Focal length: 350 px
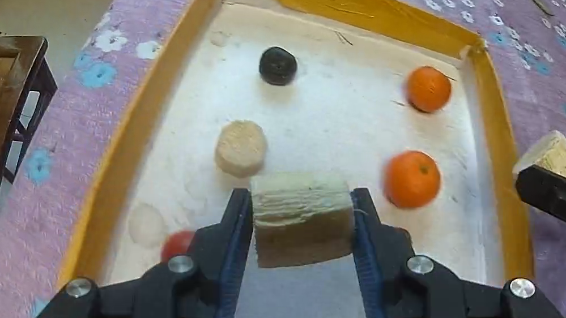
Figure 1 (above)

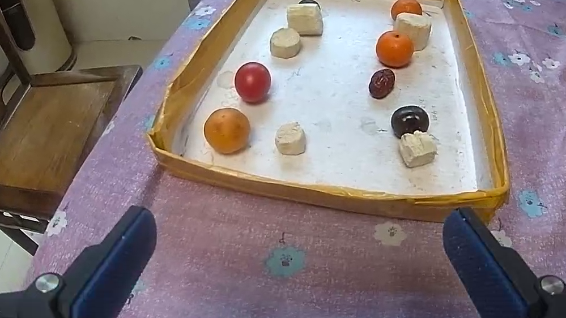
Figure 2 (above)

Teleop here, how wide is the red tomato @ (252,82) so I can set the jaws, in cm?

Something like 3.0 centimeters.

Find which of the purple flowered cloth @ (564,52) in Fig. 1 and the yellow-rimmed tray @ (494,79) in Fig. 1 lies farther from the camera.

It would be the purple flowered cloth.

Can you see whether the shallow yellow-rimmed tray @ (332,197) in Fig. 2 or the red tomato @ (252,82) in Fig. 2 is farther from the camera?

The red tomato, it's more distant.

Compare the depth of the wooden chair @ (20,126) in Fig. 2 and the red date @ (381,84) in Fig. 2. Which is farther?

It's the wooden chair.

